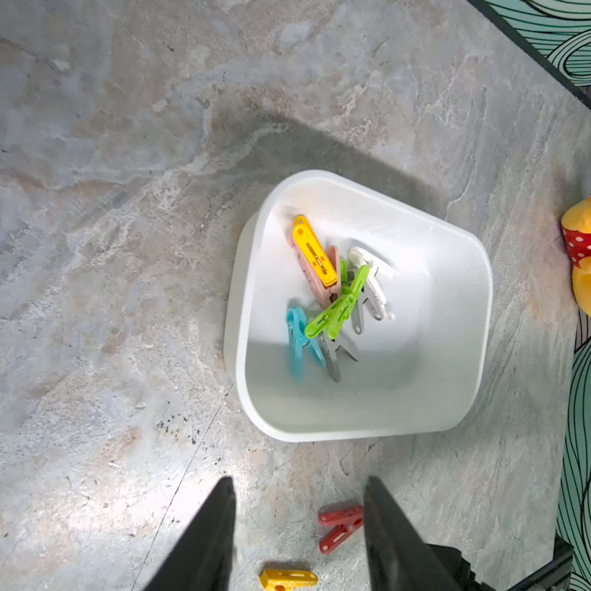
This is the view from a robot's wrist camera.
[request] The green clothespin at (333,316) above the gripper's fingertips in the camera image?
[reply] Yes
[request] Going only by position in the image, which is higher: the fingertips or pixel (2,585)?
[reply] The fingertips
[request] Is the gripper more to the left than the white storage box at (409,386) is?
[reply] Yes
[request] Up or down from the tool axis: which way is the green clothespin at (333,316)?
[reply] down
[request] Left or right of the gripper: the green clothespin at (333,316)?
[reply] right
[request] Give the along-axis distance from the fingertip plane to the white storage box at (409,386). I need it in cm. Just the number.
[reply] 21.5
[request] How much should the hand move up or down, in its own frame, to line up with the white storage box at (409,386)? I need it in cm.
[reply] 14.7 down
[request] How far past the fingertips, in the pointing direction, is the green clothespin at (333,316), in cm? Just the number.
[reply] 17.6
